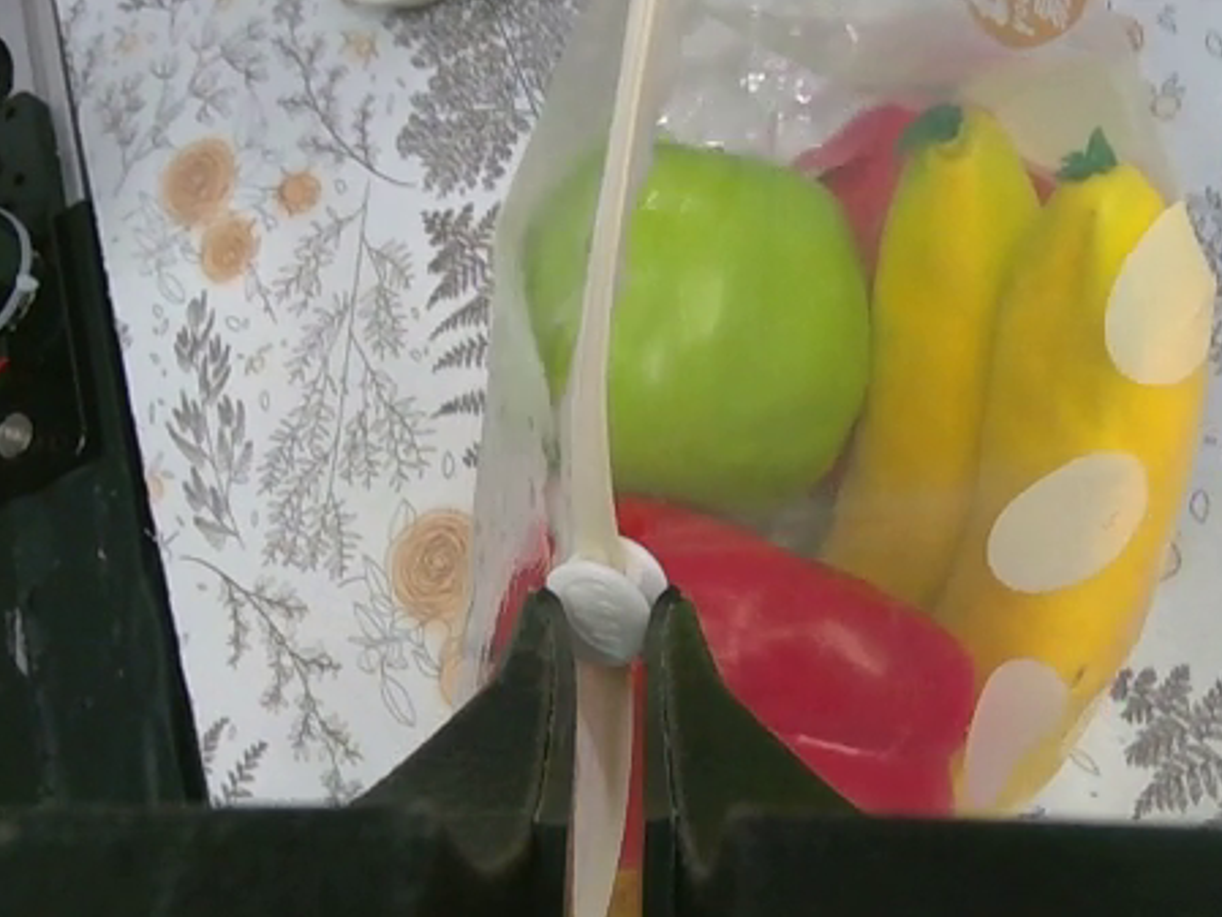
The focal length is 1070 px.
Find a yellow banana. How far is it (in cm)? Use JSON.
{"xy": [1106, 306], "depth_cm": 16.5}
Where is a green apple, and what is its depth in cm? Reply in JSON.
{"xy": [738, 355], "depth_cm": 19.3}
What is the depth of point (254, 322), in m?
0.430
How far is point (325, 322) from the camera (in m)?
0.417
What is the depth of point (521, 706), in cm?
10.1
